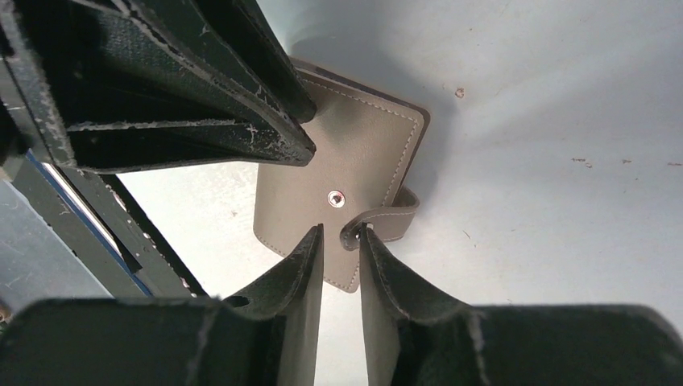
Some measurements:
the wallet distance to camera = 6.5 inches.
